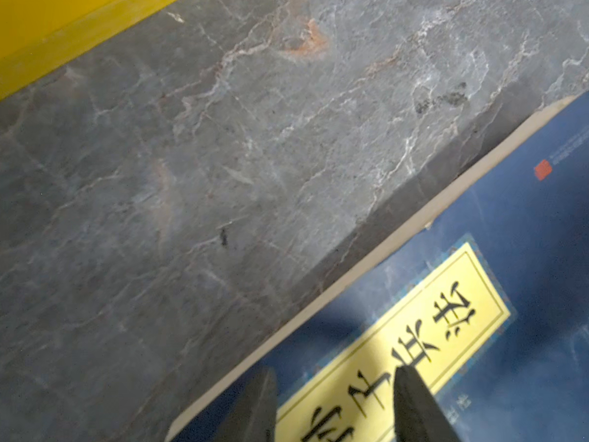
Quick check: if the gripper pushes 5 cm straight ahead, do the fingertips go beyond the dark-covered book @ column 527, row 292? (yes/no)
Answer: yes
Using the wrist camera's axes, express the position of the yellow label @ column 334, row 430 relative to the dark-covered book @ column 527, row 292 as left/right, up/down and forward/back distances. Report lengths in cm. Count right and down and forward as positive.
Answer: (-7.0, 3.0, -2.5)
